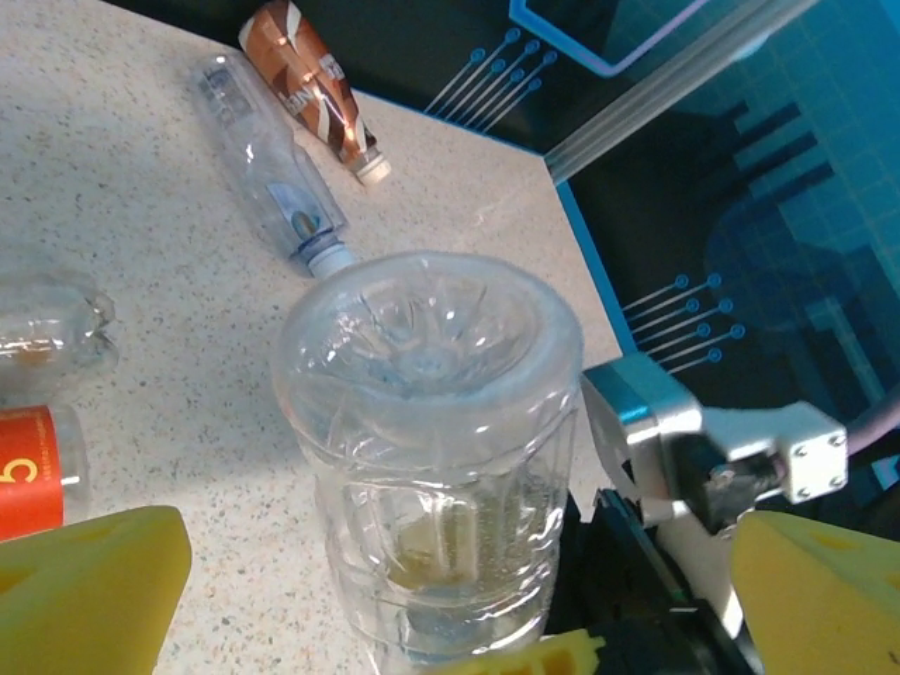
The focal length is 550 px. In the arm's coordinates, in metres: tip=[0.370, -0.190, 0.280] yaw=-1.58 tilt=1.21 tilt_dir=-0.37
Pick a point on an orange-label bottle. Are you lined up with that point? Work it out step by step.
Orange-label bottle: pixel (30, 453)
Going straight down, the gripper lands at: (82, 639)
Gap right in the image ~ -0.054 m
Gap up in the image ~ 0.059 m
Image right, in the arm's axes = (cos(yaw), sin(yaw)) = (cos(-1.58), sin(-1.58)) = (-0.009, -1.000)
Image up, in the arm's axes = (-sin(yaw), cos(yaw)) = (1.000, -0.009)
Move = gap right * image right + gap up * image up = -0.054 * (-0.009, -1.000) + 0.059 * (1.000, -0.009) = (0.059, 0.053) m
Target = tip + move = (0.370, -0.190) + (0.059, 0.053) = (0.429, -0.137) m
Distance to move = sqrt(0.059**2 + 0.053**2) = 0.079 m
Lined up (within 0.02 m)? 0.079 >= 0.02, so no
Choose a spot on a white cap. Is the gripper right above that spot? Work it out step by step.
White cap: pixel (332, 259)
Going straight down, the gripper lands at: (82, 639)
Gap right in the image ~ 0.071 m
Gap up in the image ~ 0.251 m
Image right, in the arm's axes = (cos(yaw), sin(yaw)) = (cos(-1.58), sin(-1.58)) = (-0.009, -1.000)
Image up, in the arm's axes = (-sin(yaw), cos(yaw)) = (1.000, -0.009)
Move = gap right * image right + gap up * image up = 0.071 * (-0.009, -1.000) + 0.251 * (1.000, -0.009) = (0.250, -0.073) m
Target = tip + move = (0.370, -0.190) + (0.250, -0.073) = (0.620, -0.263) m
Distance to move = sqrt(0.250**2 + (-0.073)**2) = 0.260 m
Lined up (within 0.02 m)? 0.260 >= 0.02, so no
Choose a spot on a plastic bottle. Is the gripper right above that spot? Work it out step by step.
Plastic bottle: pixel (298, 217)
Going straight down, the gripper lands at: (82, 639)
Gap right in the image ~ 0.038 m
Gap up in the image ~ 0.270 m
Image right, in the arm's axes = (cos(yaw), sin(yaw)) = (cos(-1.58), sin(-1.58)) = (-0.009, -1.000)
Image up, in the arm's axes = (-sin(yaw), cos(yaw)) = (1.000, -0.009)
Move = gap right * image right + gap up * image up = 0.038 * (-0.009, -1.000) + 0.270 * (1.000, -0.009) = (0.270, -0.040) m
Target = tip + move = (0.370, -0.190) + (0.270, -0.040) = (0.640, -0.230) m
Distance to move = sqrt(0.270**2 + (-0.040)**2) = 0.273 m
Lined up (within 0.02 m)? 0.273 >= 0.02, so no
